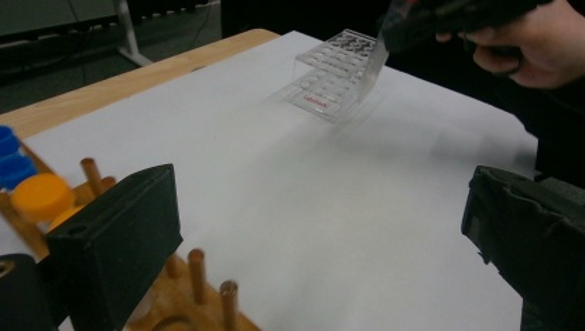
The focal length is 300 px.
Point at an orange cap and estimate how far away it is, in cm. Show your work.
Position in the image: (42, 197)
Edge pixels: (29, 177), (55, 217)
Span in pixels = sqrt((55 - 29)^2 + (217 - 177)^2) = 48 px
Physical span: about 2.3 cm
Depth = focal length * physical span / span in pixels = 300 * 2.3 / 48 = 14.4 cm
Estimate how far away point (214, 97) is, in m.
0.43
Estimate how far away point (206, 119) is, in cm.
39.5
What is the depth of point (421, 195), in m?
0.34
